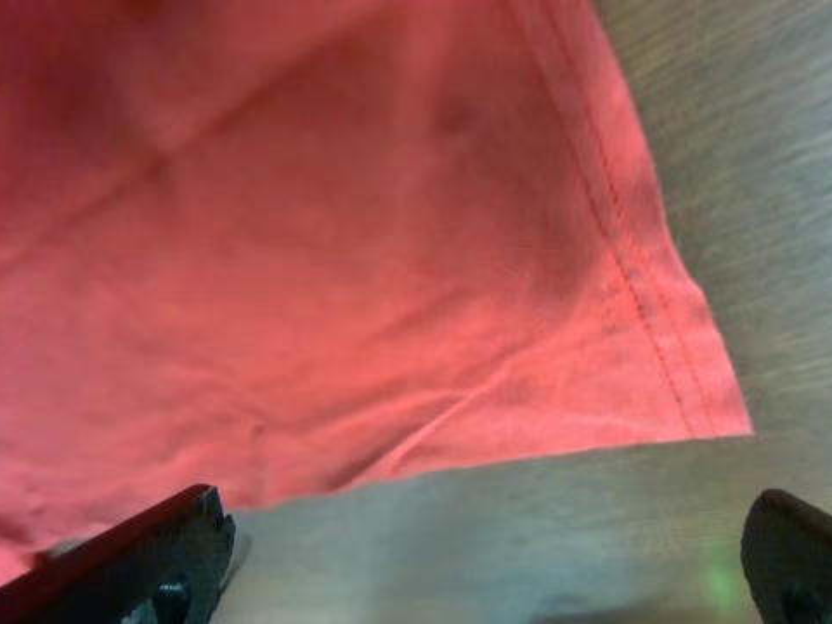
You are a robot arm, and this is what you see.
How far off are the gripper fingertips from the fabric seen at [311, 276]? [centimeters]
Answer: 9.2
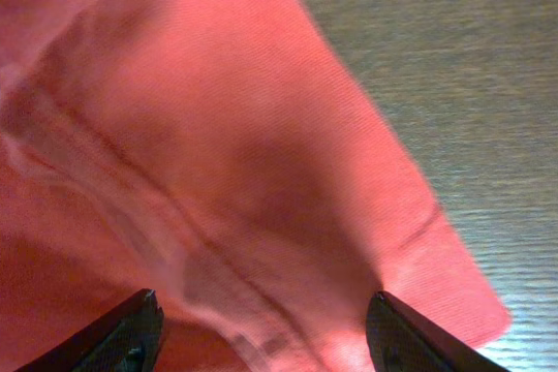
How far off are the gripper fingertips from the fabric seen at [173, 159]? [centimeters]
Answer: 5.4
